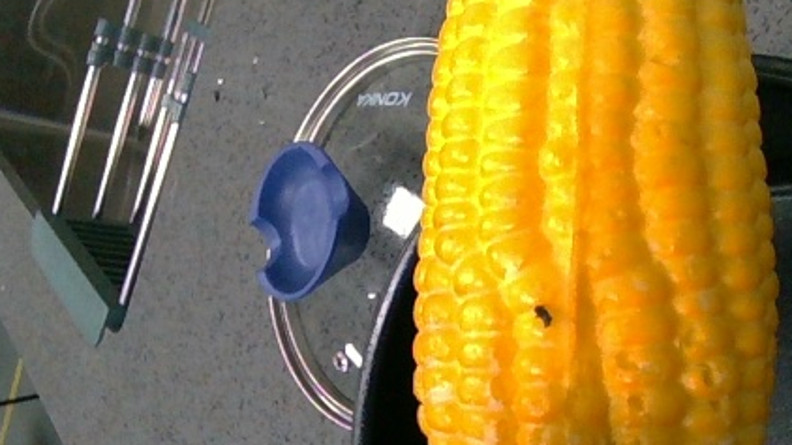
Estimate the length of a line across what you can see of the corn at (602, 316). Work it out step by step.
Physical size: about 4.1 cm
Endpoints: (415, 316), (776, 316)
Size in the image = 776 - 415 = 361 px
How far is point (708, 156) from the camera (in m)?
0.084
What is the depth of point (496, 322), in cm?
8.0
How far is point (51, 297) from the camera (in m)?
0.612
